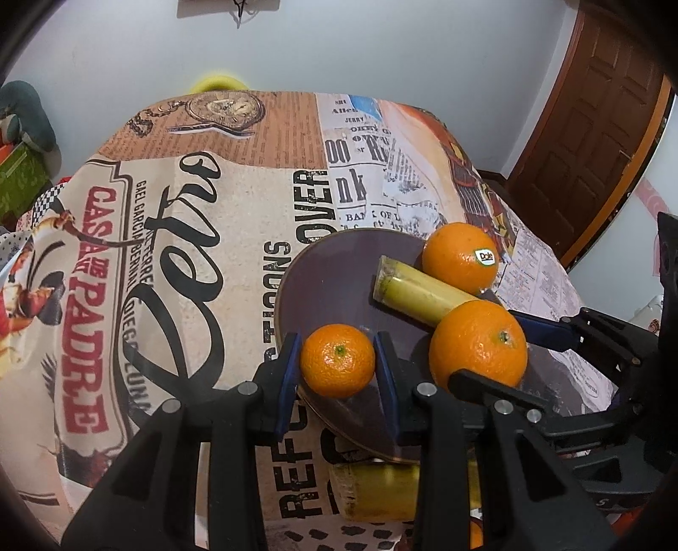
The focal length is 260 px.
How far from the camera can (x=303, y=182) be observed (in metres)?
0.283

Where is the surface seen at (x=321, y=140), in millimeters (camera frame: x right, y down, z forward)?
(-26, -190, 338)

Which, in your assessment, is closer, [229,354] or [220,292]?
[229,354]

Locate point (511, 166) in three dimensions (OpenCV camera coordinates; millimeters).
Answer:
(1413, -876, 1674)

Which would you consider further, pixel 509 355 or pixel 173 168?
pixel 173 168

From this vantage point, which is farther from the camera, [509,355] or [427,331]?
[427,331]

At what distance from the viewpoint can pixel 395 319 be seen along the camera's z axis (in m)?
0.187

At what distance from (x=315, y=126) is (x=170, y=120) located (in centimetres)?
22.0

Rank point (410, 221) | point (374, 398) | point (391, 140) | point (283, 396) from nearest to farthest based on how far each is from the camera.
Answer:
point (283, 396), point (374, 398), point (410, 221), point (391, 140)

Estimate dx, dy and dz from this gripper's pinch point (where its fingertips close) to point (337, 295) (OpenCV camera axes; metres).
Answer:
(-0.002, -0.019, 0.056)

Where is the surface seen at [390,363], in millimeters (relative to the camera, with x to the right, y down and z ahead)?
(19, 34, 92)

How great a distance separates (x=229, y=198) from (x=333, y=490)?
257 mm

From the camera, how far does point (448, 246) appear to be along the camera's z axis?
190 millimetres

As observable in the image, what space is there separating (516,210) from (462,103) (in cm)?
91.0

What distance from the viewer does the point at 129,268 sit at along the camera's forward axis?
0.166 m

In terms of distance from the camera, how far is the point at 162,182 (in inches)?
8.67

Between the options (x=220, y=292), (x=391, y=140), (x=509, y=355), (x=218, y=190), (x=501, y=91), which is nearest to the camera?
(x=509, y=355)

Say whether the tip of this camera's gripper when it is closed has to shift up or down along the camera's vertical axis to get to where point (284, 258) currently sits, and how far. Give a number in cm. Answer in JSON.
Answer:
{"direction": "up", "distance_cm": 4.7}

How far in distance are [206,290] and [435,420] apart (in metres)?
0.171

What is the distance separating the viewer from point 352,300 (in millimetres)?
189

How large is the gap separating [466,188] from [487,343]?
292mm

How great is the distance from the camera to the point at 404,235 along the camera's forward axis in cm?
23.7

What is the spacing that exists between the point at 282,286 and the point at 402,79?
53.11 inches

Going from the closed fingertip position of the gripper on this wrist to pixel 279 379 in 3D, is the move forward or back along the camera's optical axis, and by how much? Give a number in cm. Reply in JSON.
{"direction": "back", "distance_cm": 4.5}

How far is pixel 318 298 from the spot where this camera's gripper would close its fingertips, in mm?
52

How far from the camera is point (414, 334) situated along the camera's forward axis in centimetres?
18.3

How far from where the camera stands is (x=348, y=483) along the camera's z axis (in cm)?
9.6
